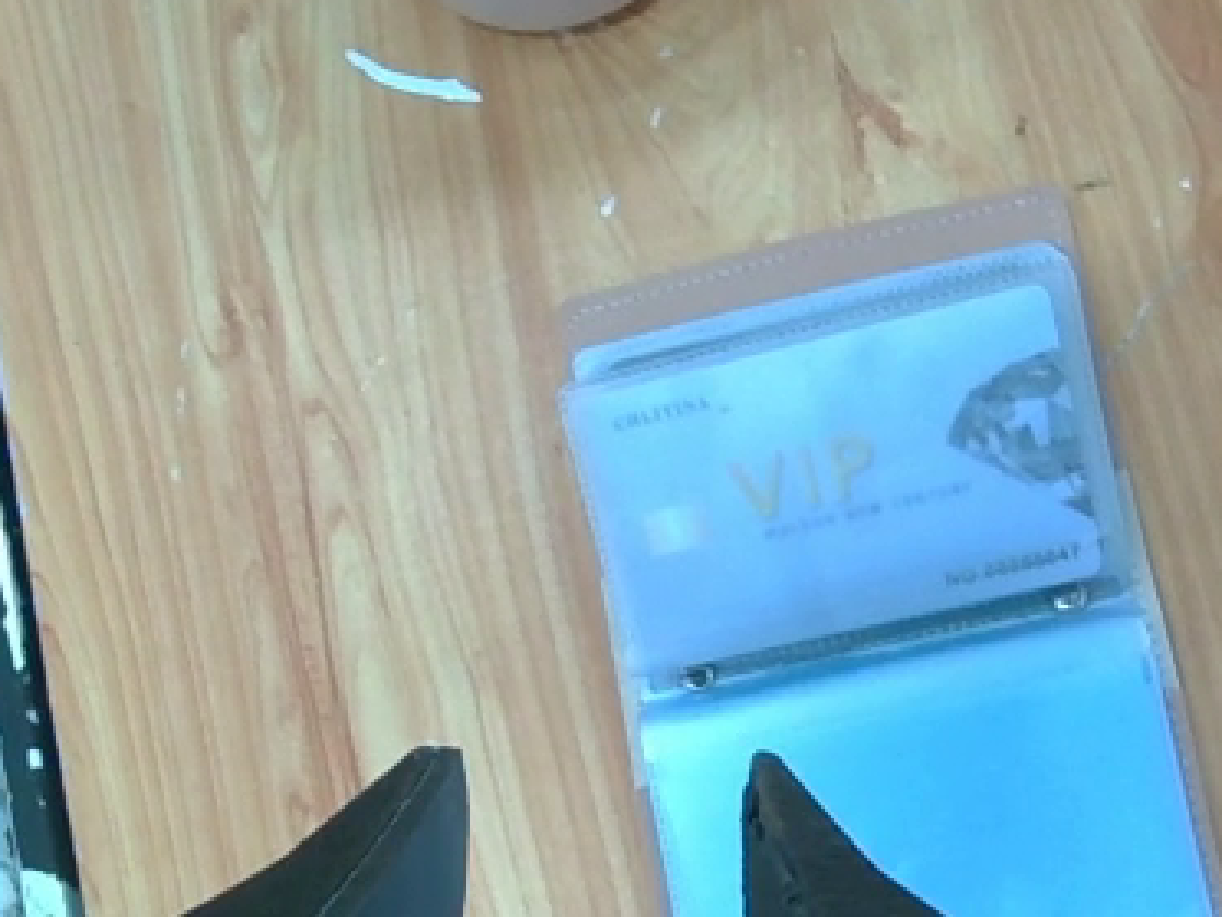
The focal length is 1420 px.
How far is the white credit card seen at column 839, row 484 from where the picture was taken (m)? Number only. 0.260
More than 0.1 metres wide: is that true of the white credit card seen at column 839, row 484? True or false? false
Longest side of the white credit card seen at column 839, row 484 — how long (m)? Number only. 0.093
